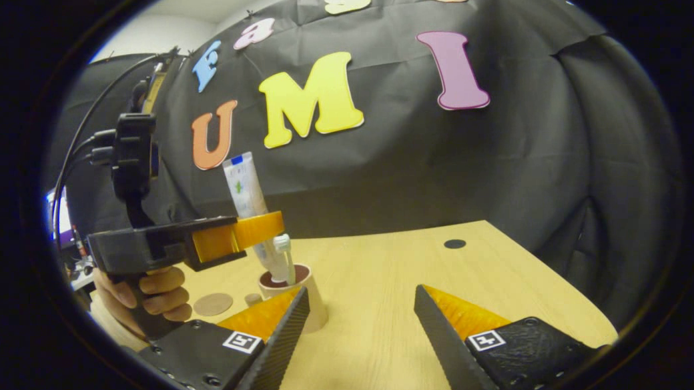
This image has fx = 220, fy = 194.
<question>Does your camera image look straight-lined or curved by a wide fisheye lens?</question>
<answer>Curved by a fisheye lens</answer>
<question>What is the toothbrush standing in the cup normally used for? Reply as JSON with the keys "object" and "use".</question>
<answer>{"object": "toothbrush", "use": "cleaning teeth"}</answer>
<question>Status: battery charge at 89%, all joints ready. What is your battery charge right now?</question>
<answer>89%</answer>
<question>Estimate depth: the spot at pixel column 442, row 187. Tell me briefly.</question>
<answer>Looks like 551 mm.</answer>
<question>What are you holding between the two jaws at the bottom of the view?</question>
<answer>Nothing</answer>
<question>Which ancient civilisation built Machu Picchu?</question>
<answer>The Inca</answer>
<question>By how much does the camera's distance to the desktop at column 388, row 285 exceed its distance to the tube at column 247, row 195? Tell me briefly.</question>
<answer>Approximately 144 mm.</answer>
